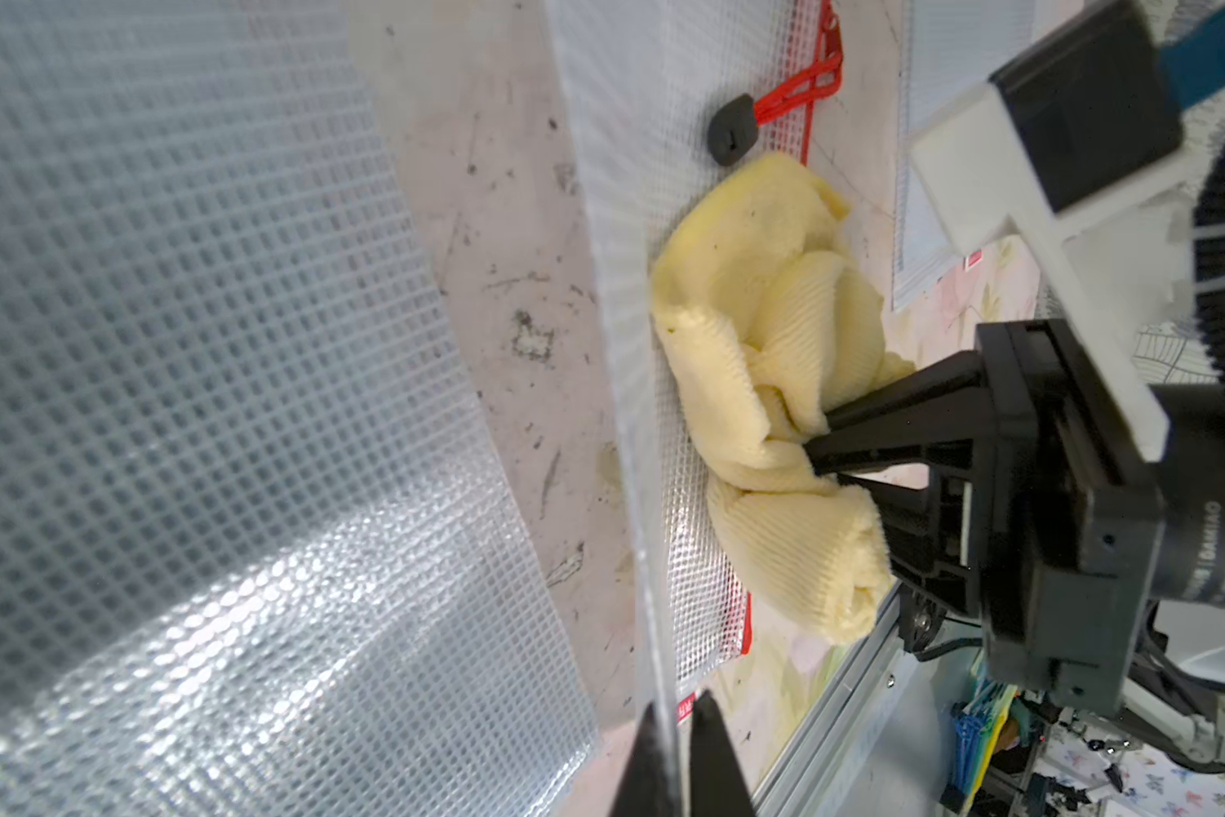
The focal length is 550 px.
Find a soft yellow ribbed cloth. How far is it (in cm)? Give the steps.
Position in the image: (767, 306)
Opposite edges: (734, 174), (866, 634)
Size in pixels = sqrt((866 - 734)^2 + (634 - 174)^2) = 479 px
Actual size: about 13.3 cm
Depth = focal length * actual size / size in pixels = 550 * 13.3 / 479 = 15.3 cm
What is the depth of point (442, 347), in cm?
11.6
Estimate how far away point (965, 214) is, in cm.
13.1
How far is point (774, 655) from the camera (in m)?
0.273
